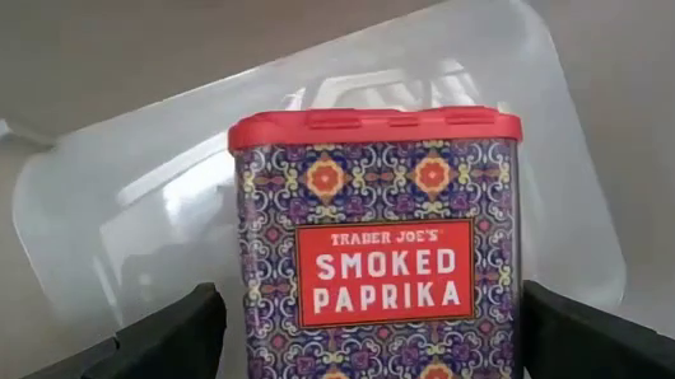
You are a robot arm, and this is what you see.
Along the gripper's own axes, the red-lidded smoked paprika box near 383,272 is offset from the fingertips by 0.001 metres to the right, 0.019 metres up and 0.020 metres back.
